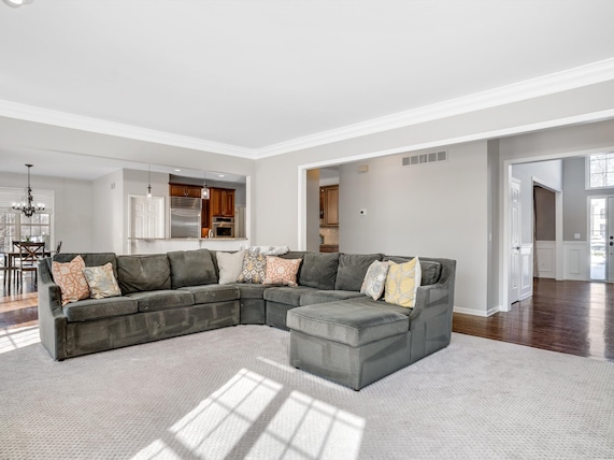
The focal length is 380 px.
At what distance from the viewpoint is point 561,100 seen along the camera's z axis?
3.60 m

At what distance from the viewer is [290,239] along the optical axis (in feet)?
20.4

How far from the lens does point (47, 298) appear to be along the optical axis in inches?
140

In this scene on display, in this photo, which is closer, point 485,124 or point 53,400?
point 53,400

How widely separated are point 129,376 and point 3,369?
44.8 inches

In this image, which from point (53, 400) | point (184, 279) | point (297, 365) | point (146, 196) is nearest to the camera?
point (53, 400)

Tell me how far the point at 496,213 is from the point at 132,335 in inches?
197

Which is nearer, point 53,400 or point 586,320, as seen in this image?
point 53,400

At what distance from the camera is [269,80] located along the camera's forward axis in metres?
3.62

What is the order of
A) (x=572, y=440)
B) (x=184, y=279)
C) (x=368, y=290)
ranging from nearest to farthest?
(x=572, y=440)
(x=368, y=290)
(x=184, y=279)

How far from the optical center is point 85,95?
397 cm

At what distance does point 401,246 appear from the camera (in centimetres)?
618

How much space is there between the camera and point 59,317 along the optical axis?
133 inches

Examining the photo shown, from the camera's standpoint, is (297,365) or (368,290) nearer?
(297,365)

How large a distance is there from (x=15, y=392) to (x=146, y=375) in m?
0.87

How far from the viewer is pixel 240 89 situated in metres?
3.87

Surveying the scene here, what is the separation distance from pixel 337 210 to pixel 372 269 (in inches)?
195

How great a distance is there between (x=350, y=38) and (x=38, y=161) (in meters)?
7.28

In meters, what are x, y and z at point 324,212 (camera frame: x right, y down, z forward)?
(0.41, -0.42, 9.16)

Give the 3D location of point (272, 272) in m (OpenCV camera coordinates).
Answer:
(-0.45, 0.55, 4.96)

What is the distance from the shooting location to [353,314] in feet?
9.92

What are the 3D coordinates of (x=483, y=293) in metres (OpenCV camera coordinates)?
(2.42, 0.88, 5.29)

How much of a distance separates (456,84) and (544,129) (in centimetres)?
96
